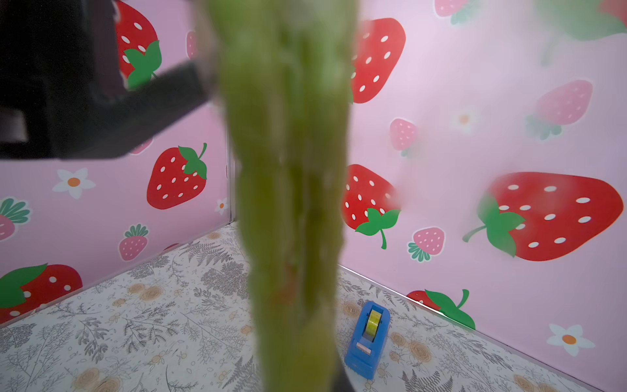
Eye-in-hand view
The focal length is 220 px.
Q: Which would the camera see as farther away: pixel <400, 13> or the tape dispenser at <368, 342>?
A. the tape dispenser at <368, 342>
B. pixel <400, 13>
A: B
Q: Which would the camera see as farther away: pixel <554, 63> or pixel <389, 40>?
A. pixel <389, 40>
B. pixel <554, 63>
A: A
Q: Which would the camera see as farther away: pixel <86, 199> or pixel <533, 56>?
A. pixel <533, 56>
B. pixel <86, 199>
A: B
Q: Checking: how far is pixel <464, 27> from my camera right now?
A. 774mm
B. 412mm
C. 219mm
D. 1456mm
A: B
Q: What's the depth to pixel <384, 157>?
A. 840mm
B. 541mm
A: B
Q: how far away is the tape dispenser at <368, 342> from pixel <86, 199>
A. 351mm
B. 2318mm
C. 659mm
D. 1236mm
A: C
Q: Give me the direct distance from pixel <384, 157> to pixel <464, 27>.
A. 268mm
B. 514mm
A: A
